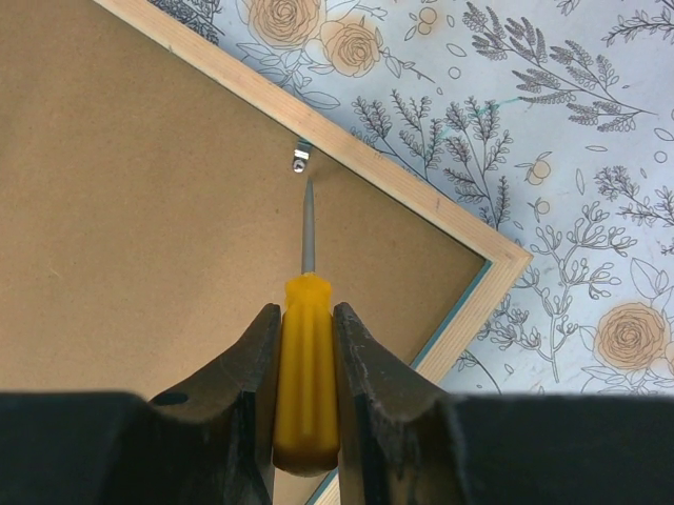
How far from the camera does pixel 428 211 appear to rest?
234 millimetres

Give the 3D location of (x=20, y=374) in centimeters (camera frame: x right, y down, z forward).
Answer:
(-19.1, 7.4, 26.1)

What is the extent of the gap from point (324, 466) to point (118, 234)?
200 millimetres

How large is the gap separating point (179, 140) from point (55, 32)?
88 mm

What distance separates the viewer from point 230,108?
0.782ft

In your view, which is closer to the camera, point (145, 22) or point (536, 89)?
point (145, 22)

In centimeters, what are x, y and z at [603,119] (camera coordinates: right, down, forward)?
(13.9, -6.9, 24.5)

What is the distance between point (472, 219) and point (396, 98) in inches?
2.98

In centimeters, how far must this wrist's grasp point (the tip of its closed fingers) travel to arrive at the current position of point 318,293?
1.0

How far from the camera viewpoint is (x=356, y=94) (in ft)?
0.805

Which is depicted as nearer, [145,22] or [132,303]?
[145,22]

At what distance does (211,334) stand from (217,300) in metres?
0.020

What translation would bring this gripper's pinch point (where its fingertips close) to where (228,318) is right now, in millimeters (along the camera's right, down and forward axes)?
(-52, 17, 105)

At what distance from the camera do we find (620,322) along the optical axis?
10.27 inches

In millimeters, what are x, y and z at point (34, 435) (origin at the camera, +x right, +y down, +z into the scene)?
(-22, 13, 31)

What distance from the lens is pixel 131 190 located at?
0.245 meters

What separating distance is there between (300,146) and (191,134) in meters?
0.060

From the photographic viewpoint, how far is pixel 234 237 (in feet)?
0.812

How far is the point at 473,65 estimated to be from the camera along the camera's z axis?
242 millimetres

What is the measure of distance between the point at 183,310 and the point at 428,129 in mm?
168

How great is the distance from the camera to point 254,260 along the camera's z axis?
249 millimetres

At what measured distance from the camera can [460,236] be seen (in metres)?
0.236

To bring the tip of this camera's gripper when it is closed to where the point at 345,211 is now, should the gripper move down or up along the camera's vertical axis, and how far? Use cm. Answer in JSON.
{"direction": "up", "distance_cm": 4.2}

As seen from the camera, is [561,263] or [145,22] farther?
[561,263]

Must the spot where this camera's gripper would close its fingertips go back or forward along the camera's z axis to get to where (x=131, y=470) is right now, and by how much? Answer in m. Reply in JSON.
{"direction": "back", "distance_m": 0.118}
